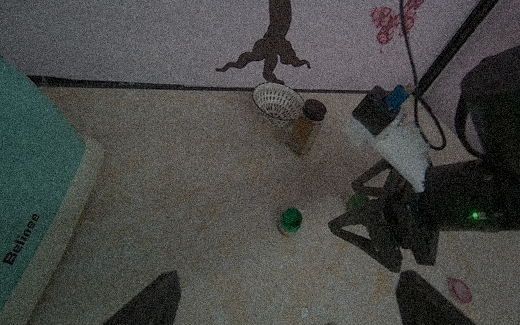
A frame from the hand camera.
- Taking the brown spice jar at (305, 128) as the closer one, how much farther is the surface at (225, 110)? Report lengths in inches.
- Around 3.6 inches
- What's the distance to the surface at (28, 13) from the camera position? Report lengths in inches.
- Around 16.0 inches
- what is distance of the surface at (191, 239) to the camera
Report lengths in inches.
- Around 13.3 inches
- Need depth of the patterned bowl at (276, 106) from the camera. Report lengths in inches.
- Around 20.4 inches
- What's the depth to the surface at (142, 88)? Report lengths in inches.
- Around 20.9 inches
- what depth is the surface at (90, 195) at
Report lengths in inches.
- Around 13.8 inches
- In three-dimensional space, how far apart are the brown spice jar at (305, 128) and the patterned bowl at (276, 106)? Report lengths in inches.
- Around 4.9 inches
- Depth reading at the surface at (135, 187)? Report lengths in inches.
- Around 14.6 inches
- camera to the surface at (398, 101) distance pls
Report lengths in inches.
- Around 7.4 inches
